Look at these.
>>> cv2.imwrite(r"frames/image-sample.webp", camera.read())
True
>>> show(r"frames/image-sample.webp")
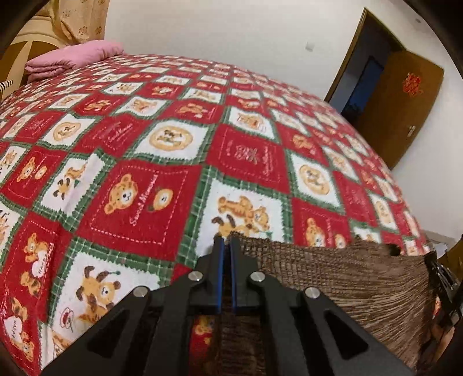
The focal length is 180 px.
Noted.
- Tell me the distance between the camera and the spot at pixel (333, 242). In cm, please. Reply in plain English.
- Roughly 16.1 cm from the viewpoint.
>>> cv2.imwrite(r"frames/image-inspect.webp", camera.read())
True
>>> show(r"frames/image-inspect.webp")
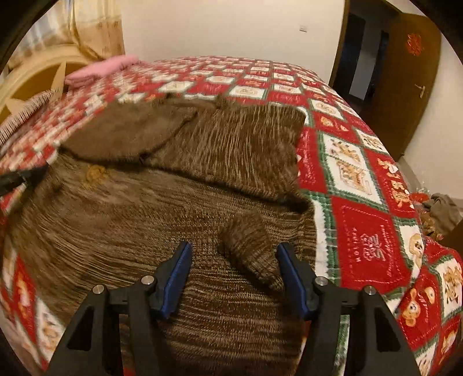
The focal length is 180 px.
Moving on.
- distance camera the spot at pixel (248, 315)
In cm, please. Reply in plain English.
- Looks like 9.0 cm.
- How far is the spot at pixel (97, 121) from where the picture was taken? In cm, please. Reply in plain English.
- It's 24.6 cm away.
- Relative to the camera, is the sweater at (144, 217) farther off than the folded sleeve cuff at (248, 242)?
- Yes
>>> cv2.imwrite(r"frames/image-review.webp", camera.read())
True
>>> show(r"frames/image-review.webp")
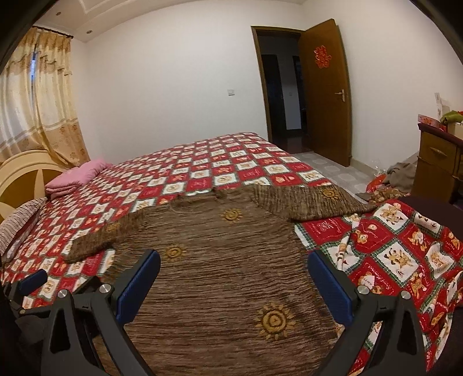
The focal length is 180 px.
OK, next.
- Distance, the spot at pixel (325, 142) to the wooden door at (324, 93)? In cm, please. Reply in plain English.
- That's roughly 73.9 cm.
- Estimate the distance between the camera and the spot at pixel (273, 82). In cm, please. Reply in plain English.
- Estimated at 339.6 cm.
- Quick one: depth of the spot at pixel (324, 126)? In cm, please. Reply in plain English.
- Estimated at 221.3 cm.
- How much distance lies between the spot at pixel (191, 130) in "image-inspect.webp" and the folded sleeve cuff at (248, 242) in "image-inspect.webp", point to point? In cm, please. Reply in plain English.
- Somewhere around 17.3 cm.
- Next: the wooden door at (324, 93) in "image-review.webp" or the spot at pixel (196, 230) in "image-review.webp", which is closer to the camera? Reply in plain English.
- The spot at pixel (196, 230) in "image-review.webp".
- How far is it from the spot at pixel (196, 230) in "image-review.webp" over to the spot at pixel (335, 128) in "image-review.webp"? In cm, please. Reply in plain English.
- Looks like 241.4 cm.
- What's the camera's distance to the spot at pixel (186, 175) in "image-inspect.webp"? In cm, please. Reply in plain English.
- About 16.7 cm from the camera.
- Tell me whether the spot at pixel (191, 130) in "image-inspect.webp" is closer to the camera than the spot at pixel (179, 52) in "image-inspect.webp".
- Yes
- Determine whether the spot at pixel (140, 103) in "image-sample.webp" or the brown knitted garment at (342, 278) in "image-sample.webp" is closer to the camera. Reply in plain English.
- The brown knitted garment at (342, 278) in "image-sample.webp" is the nearer one.
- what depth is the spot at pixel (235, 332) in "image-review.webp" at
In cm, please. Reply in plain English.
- 19.1 cm or so.
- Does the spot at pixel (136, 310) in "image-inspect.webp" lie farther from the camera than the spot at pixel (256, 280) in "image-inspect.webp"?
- No
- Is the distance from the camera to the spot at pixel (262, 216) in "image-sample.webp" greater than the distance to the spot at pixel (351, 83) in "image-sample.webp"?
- No
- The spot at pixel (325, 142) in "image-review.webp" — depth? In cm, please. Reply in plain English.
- About 228.4 cm.
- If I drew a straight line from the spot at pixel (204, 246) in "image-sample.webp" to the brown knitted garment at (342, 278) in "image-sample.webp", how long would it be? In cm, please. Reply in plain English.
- My estimate is 11.8 cm.
